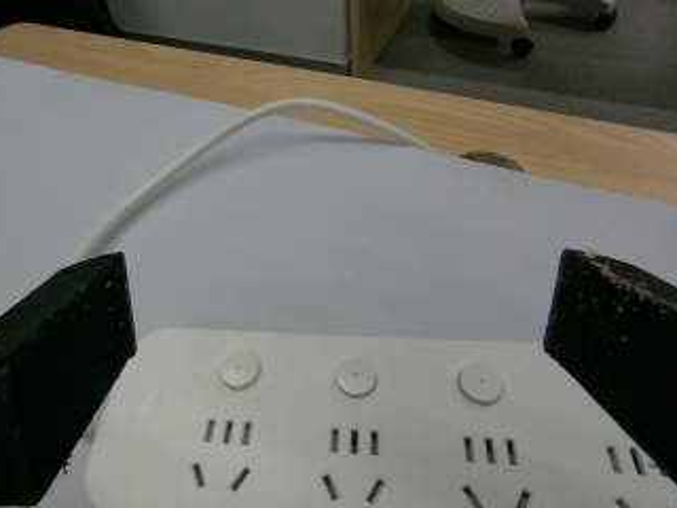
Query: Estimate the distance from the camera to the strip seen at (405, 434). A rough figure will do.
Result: Maybe 150 mm.
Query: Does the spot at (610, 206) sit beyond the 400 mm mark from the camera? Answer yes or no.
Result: no
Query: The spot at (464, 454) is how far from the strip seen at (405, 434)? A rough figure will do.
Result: That's roughly 19 mm.
